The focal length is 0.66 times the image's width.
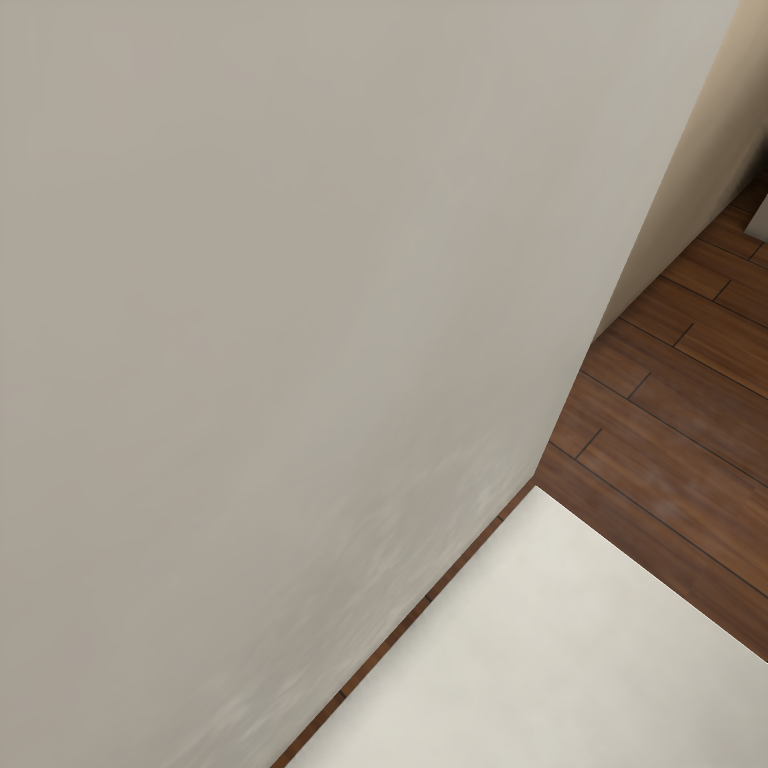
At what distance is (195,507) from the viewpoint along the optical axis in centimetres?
17.2

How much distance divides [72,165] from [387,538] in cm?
31.5

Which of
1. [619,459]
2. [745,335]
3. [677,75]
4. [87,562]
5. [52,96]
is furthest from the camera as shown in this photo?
[745,335]

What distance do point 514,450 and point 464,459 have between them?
14.0 centimetres

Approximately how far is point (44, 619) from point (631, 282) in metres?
1.474

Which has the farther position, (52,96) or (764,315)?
(764,315)

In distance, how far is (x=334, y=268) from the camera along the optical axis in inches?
6.04

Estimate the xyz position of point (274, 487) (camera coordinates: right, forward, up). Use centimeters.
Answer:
(-4.3, 20.3, -4.1)

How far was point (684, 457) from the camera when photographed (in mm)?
1233

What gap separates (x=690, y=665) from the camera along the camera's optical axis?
0.573 m

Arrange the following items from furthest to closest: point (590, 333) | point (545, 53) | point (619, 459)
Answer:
point (619, 459)
point (590, 333)
point (545, 53)

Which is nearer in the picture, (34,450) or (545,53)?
(34,450)

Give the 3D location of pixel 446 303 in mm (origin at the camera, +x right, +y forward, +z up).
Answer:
(27, 220, 34)

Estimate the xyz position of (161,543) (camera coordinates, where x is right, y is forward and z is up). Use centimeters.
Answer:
(-7.3, 16.9, -5.2)

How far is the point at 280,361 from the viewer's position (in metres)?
0.160

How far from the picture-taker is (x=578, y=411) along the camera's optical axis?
4.329 ft

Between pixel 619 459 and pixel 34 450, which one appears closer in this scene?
pixel 34 450

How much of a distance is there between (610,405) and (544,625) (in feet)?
2.801

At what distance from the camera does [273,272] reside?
0.136 m

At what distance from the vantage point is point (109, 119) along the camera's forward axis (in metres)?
0.088

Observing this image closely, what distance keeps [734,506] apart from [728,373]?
0.390 meters

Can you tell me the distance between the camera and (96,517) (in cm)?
14.1

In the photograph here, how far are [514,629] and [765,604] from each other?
76.8cm
